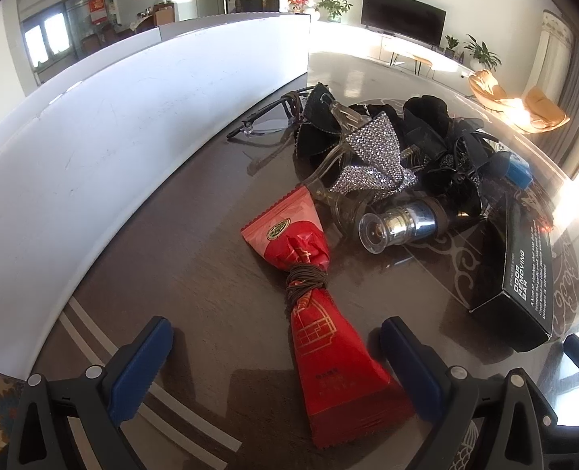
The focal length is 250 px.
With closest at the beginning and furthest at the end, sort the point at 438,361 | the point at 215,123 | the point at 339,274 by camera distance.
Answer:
the point at 438,361
the point at 339,274
the point at 215,123

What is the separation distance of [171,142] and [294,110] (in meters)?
0.108

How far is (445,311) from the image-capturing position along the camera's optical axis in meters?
0.106

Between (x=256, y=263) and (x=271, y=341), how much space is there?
0.128 feet

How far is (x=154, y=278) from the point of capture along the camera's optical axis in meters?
0.111

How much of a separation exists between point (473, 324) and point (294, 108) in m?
0.208

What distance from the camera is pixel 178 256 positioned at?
119mm

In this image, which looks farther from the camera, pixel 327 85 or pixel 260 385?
pixel 327 85

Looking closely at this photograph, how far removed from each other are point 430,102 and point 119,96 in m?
0.244

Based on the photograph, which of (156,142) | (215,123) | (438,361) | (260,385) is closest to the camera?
(438,361)

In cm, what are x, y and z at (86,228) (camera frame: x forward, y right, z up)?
(11.7, -12.6, 0.6)

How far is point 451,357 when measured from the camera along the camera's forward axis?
0.302 feet

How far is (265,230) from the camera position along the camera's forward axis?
100mm

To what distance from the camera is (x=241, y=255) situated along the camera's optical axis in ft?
0.398

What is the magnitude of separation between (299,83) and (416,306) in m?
0.289

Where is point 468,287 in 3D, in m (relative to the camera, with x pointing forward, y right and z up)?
(0.115, 0.105, -0.029)

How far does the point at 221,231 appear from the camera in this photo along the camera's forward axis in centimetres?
12.9

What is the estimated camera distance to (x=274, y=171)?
0.159 m

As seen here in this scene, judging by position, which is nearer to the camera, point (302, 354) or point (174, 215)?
point (302, 354)

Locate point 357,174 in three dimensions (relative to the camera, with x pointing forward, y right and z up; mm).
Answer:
(99, 28, 25)

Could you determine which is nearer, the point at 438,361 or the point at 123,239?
the point at 438,361

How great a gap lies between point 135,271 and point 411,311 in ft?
0.469

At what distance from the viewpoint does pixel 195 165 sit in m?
0.162
